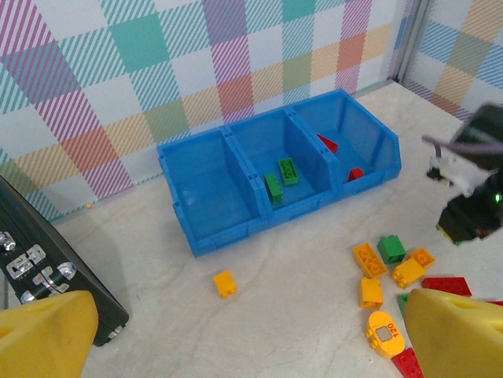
What's the grasp width for the yellow brick at pixel <409, 271>?
A) 18 mm B) 10 mm C) 33 mm D) 6 mm
C) 33 mm
For the yellow brick at pixel <409, 271> and the black case at pixel <41, 265>, whose distance to the camera is larger?
A) the yellow brick B) the black case
A) the yellow brick
What is the true length of the orange lego at pixel <369, 261>, not its size in pixels?
A) 107 mm B) 61 mm C) 34 mm
B) 61 mm
How wide does the orange lego at pixel <369, 261> measure?
A) 37 mm B) 19 mm
A) 37 mm
How long is the yellow brick at pixel <409, 271> in reality?
A) 30 mm B) 77 mm C) 48 mm
C) 48 mm
What's the length of the vector from the orange lego at pixel <369, 261> to the black case at pixel <41, 265>?
A) 49 mm B) 107 mm C) 233 mm D) 509 mm
D) 509 mm
